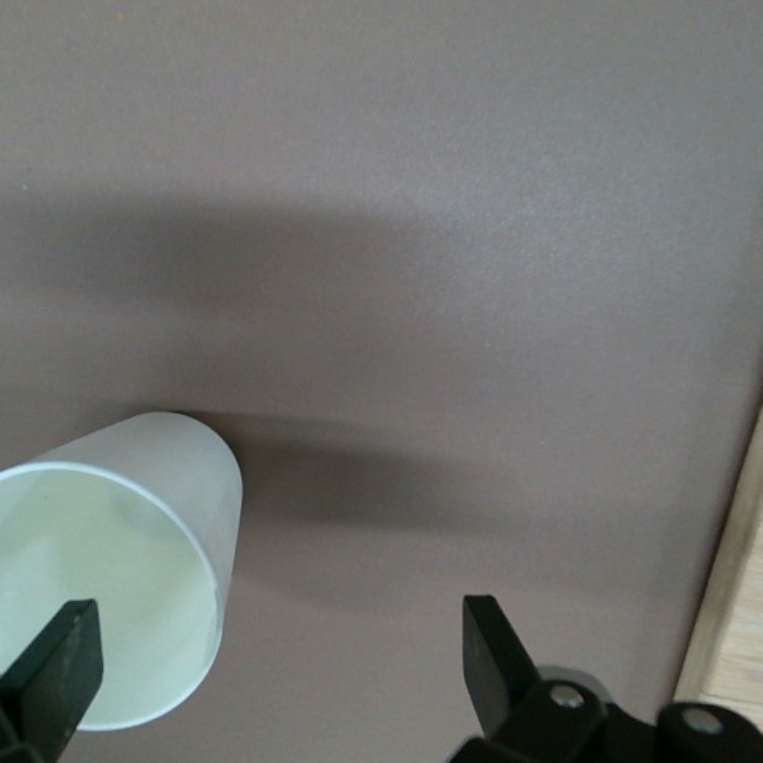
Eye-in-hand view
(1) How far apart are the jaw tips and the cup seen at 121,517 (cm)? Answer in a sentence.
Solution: From the end effector fingertips to the cup seen at 121,517 it is 10 centimeters.
